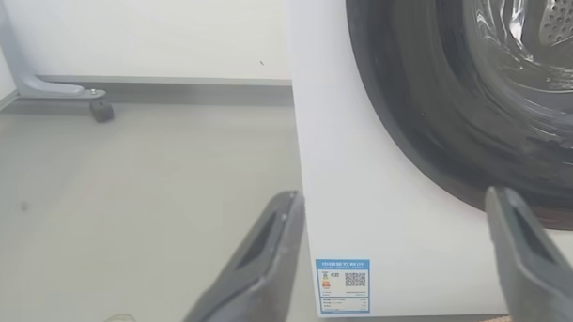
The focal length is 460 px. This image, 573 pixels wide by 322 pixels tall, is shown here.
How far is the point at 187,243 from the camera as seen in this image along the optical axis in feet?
2.828

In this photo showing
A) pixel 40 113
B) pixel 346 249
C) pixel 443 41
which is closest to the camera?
pixel 443 41

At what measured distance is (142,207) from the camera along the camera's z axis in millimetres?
968

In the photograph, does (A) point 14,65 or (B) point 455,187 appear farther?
(A) point 14,65

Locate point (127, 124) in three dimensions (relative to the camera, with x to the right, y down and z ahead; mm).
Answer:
(-388, -91, 1287)

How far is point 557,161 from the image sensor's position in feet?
1.337

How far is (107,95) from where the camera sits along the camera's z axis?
138.7 centimetres

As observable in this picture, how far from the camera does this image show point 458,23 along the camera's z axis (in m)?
0.370

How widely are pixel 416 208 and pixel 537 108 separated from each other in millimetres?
172

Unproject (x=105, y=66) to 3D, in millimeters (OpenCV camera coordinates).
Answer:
(-439, -236, 1292)

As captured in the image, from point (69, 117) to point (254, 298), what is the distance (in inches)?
54.51

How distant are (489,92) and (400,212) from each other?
175 mm

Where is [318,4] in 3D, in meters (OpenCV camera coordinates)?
(0.028, -0.132, 0.396)

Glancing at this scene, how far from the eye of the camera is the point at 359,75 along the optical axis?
42.2 cm

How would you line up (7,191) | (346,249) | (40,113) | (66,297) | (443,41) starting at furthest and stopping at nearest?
(40,113)
(7,191)
(66,297)
(346,249)
(443,41)

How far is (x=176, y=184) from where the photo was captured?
1026mm

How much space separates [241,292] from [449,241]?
49.3 centimetres

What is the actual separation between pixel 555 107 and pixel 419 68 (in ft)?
0.532

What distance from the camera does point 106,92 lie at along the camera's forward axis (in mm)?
1387

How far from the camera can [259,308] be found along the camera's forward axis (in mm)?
82

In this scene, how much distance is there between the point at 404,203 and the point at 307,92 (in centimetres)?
16.6

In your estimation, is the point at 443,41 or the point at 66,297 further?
the point at 66,297
